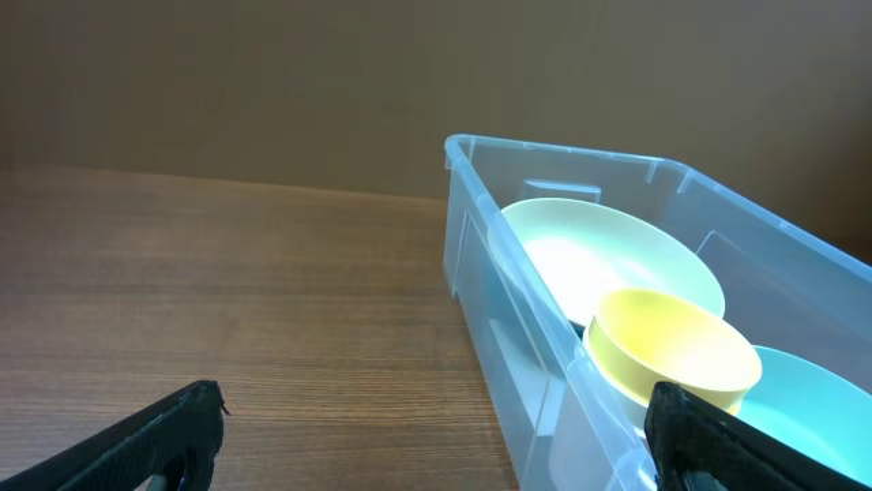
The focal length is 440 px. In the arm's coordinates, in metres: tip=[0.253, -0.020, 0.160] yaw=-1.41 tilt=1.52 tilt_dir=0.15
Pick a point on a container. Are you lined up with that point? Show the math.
Container: at (795, 284)
Going straight down, the gripper lands: below the picture
Gap right in the picture ≈ 0.306 m
Gap up in the picture ≈ 0.229 m
Picture right, in the arm's axes = (cos(yaw), sin(yaw)) = (cos(-1.41), sin(-1.41)) = (0.160, -0.987)
Picture up, in the arm's axes = (-sin(yaw), cos(yaw)) = (0.987, 0.160)
Move = gap right × picture right + gap up × picture up = 0.306 × (0.160, -0.987) + 0.229 × (0.987, 0.160) = (0.275, -0.265) m
Goal = tip + move = (0.253, -0.020) + (0.275, -0.265) = (0.528, -0.285) m
Length of the move = √(0.275² + (-0.265)²) = 0.382 m
Lined up (within 0.02 m)? 0.382 ≥ 0.02, so no
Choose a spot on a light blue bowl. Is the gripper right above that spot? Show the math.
Light blue bowl: at (807, 407)
Going straight down, the gripper lands: below the picture
Gap right in the picture ≈ 0.284 m
Gap up in the picture ≈ 0.148 m
Picture right, in the arm's axes = (cos(yaw), sin(yaw)) = (cos(-1.41), sin(-1.41)) = (0.160, -0.987)
Picture up, in the arm's axes = (-sin(yaw), cos(yaw)) = (0.987, 0.160)
Move = gap right × picture right + gap up × picture up = 0.284 × (0.160, -0.987) + 0.148 × (0.987, 0.160) = (0.192, -0.257) m
Goal = tip + move = (0.253, -0.020) + (0.192, -0.257) = (0.445, -0.277) m
Length of the move = √(0.192² + (-0.257)²) = 0.321 m
Lined up (within 0.02 m)? 0.321 ≥ 0.02, so no
